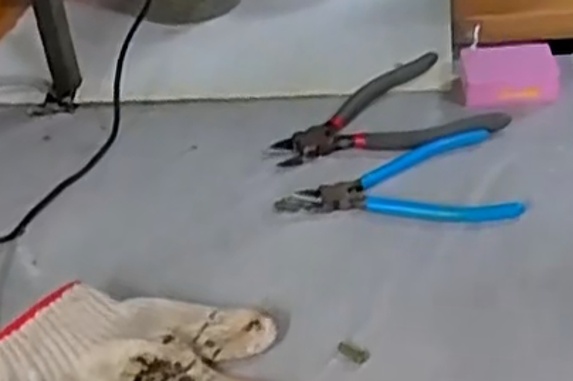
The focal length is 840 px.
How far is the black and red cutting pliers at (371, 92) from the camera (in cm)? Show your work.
Opposite edges: (279, 163), (510, 116)
Real size parallel to the image plane: about 18.5 cm
Size in the image = sqrt((510 - 279)^2 + (163 - 116)^2) = 236 px
Depth = focal length * real size / size in the image = 840 * 18.5 / 236 = 65.8 cm
